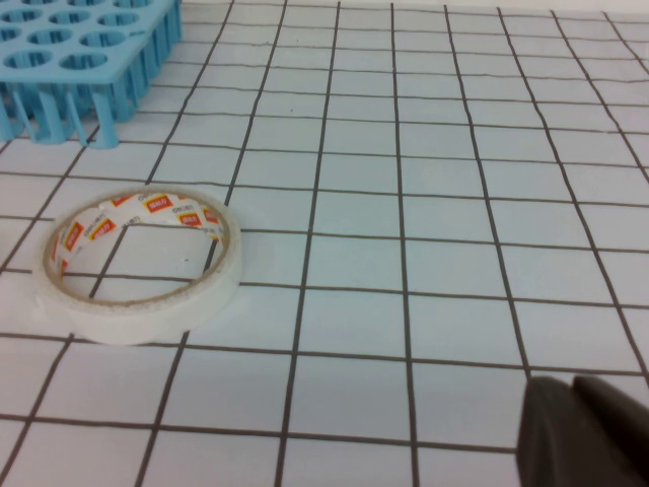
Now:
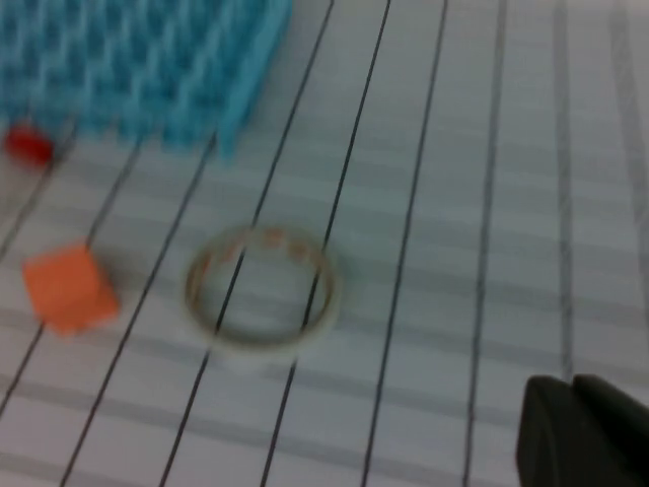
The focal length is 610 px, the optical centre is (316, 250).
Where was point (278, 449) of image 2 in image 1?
[164, 429]
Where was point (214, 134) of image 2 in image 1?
[96, 125]
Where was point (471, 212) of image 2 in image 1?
[387, 180]
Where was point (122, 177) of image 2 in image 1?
out of view
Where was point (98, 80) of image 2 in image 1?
out of view
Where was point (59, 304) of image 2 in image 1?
out of view
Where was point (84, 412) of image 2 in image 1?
out of view
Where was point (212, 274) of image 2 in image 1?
[84, 247]
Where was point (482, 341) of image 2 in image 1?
[414, 291]
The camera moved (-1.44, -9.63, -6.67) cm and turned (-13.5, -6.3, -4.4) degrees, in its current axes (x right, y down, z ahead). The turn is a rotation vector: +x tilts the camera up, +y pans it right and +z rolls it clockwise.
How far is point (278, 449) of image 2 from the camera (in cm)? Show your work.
Same point in image 1: (164, 429)
Lens distortion: small
Without the rotation = (164, 429) rotated by (13.5, 6.3, 4.4) degrees = (231, 269)
Shift in y = 269 − 449 = -180 px
Pixels from centre = 269 − 250 = 19 px
Depth = (focal length × move down − pixels from centre × move ahead) ÷ shift = (610 × (-9.63) − 19 × (-6.67)) ÷ (-180) = (-5874.3 − (-126.73)) ÷ (-180) = -5747.57 ÷ (-180) = 31.9 cm
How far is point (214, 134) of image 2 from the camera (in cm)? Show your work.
Same point in image 1: (96, 125)
Lens distortion: small
Without the rotation = (96, 125) rotated by (13.5, 6.3, 4.4) degrees = (171, -44)
Shift in y = -44 − 134 = -178 px
Pixels from centre = -44 − 250 = -294 px
Depth = (focal length × move down − pixels from centre × move ahead) ÷ shift = (610 × (-9.63) − (-294) × (-6.67)) ÷ (-178) = (-5874.3 − 1960.98) ÷ (-178) = -7835.28 ÷ (-178) = 44.0 cm
